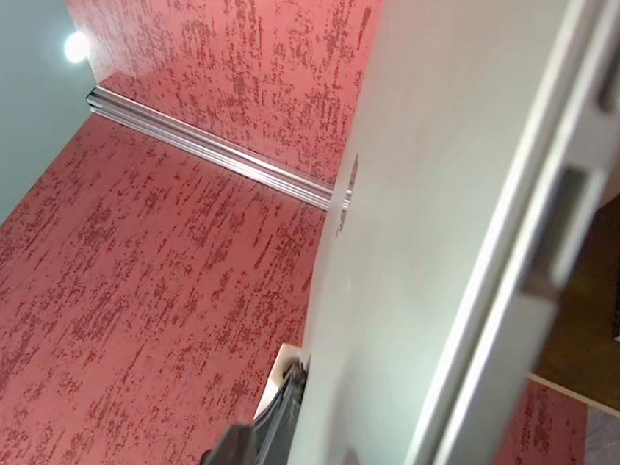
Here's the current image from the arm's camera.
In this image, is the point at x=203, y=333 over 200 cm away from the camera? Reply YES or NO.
NO
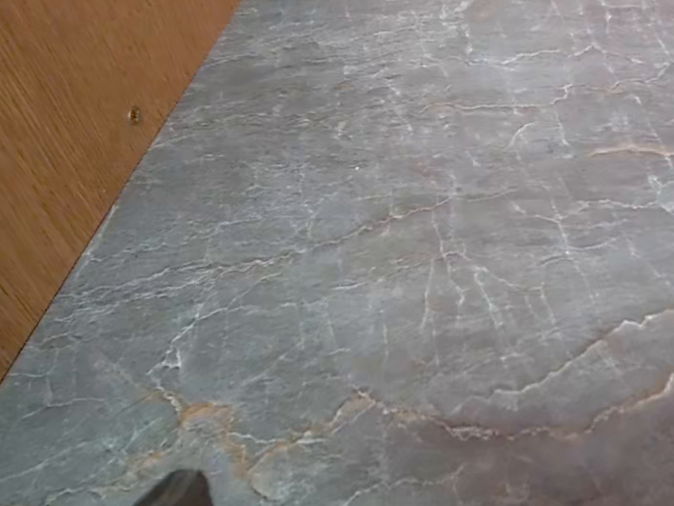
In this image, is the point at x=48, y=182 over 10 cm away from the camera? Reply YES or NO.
YES
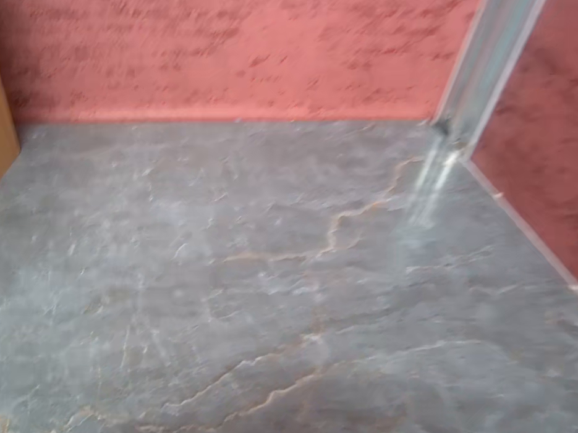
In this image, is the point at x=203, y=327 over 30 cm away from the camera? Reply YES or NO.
NO
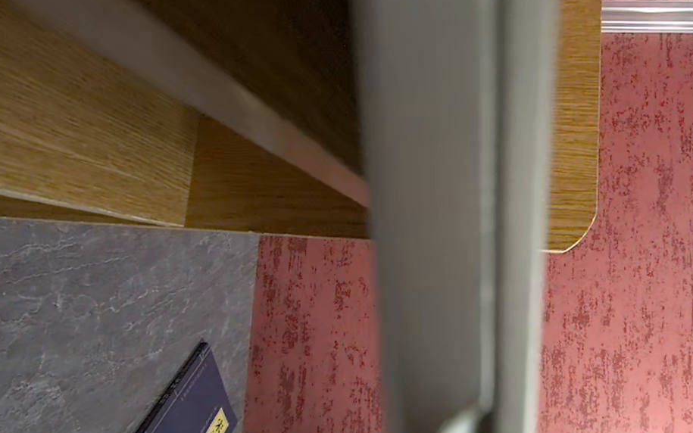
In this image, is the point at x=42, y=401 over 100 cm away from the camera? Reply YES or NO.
NO
